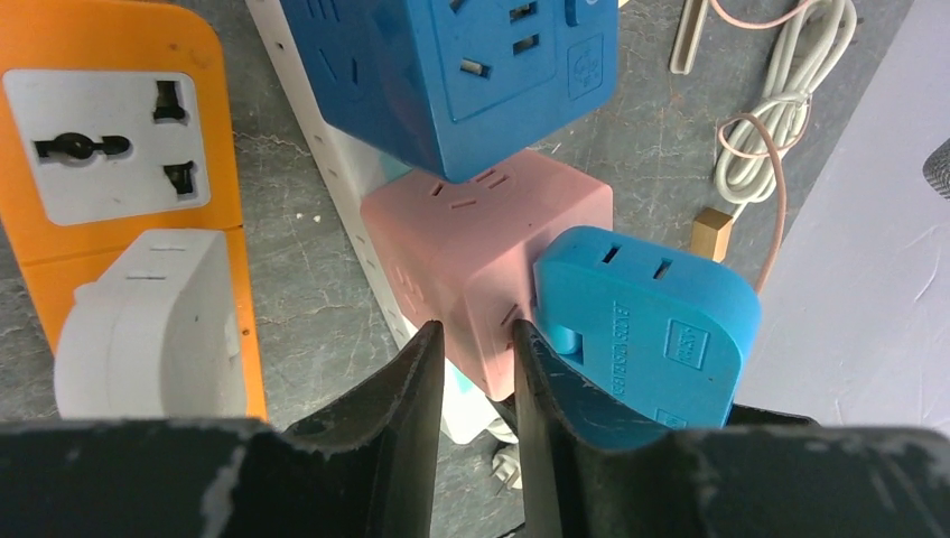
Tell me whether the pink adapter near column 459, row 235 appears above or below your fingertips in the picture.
above
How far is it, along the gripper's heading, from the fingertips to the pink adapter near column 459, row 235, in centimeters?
1.3cm
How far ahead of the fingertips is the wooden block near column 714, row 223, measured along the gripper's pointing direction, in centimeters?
22.1cm
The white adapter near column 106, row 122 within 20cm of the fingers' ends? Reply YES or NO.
YES
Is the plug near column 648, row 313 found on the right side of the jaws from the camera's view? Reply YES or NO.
YES
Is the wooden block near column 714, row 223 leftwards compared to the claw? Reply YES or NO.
NO
